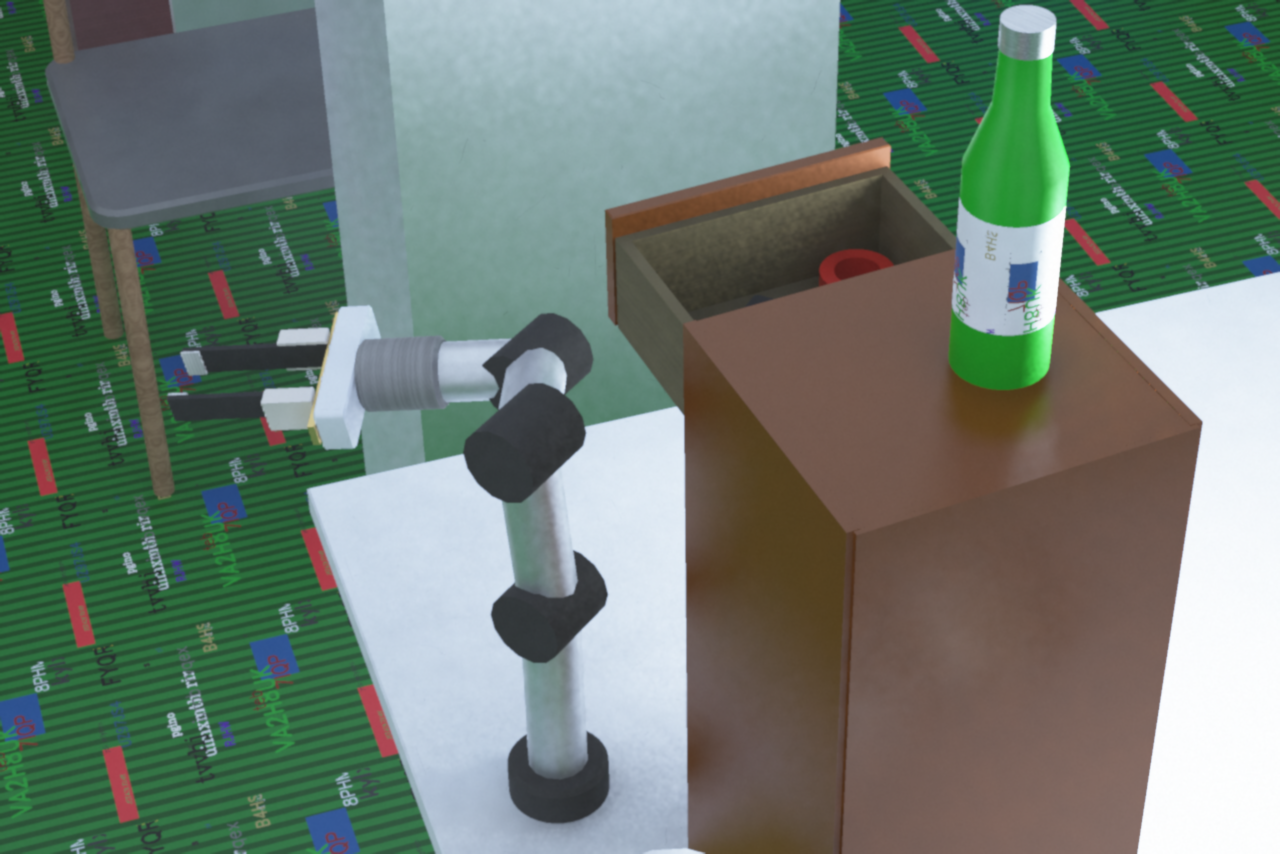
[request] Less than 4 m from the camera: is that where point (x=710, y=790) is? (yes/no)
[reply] Yes.
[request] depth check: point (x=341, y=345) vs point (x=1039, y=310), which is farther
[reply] Point (x=341, y=345).
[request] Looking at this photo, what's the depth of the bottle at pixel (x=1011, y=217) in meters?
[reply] 1.44 m.
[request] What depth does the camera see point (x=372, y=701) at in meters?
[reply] 3.16 m.
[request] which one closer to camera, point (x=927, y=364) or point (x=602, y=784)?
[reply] Point (x=927, y=364).
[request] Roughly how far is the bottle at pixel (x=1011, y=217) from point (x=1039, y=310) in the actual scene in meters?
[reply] 0.07 m.
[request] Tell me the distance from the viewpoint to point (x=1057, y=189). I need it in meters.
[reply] 1.44 m.
